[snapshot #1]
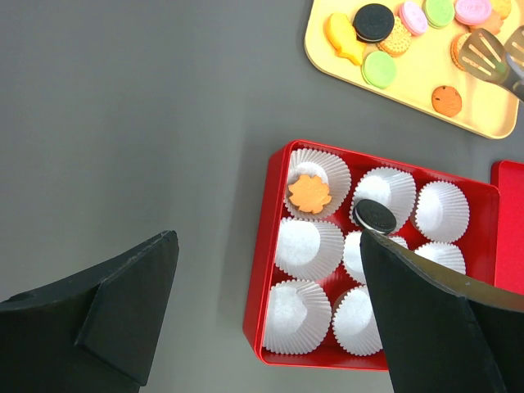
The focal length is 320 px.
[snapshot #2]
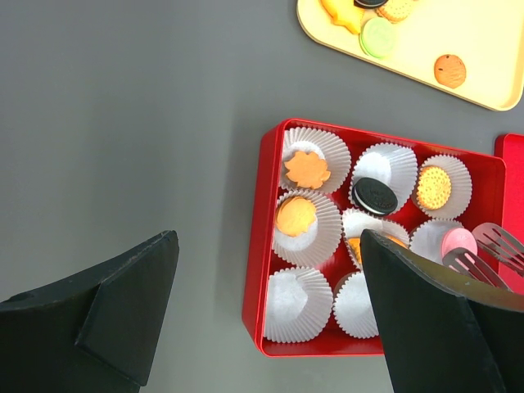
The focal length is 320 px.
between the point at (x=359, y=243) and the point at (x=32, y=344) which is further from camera The point at (x=359, y=243)
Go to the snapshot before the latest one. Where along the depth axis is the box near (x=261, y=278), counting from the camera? 29.2 centimeters
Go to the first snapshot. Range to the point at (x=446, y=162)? 40.1 centimeters
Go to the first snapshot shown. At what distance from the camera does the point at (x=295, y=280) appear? 29.0 centimeters
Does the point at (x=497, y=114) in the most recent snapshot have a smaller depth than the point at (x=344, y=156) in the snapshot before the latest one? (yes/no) No
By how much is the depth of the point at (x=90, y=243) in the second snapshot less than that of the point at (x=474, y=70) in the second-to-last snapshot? 9.4 centimeters
